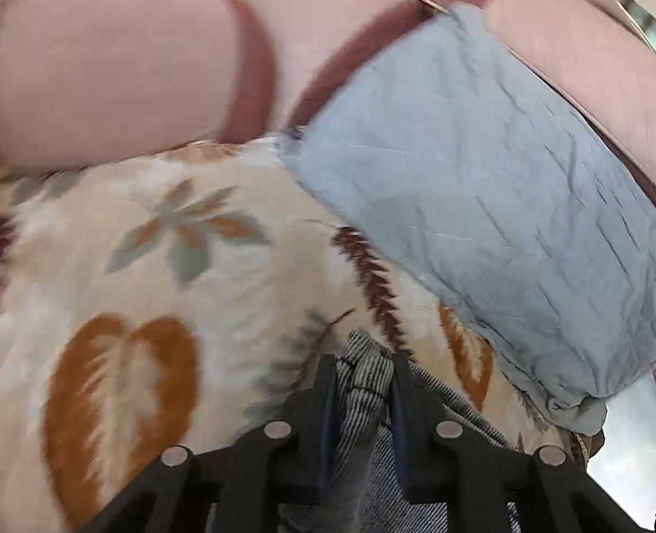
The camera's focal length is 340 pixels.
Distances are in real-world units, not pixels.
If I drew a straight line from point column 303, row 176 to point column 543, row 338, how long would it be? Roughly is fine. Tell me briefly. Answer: Looks like 39 centimeters.
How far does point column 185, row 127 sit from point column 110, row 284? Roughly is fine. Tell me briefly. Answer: Around 25 centimeters, point to point.
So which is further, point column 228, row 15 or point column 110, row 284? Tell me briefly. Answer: Point column 228, row 15 is farther.
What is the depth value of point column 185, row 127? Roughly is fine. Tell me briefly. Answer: Roughly 38 centimeters.
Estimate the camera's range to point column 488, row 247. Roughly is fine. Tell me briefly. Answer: Maybe 40 centimeters.
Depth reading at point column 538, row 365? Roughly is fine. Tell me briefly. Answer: That's 37 centimeters.
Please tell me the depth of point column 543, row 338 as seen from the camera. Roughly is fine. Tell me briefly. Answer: Maybe 37 centimeters.
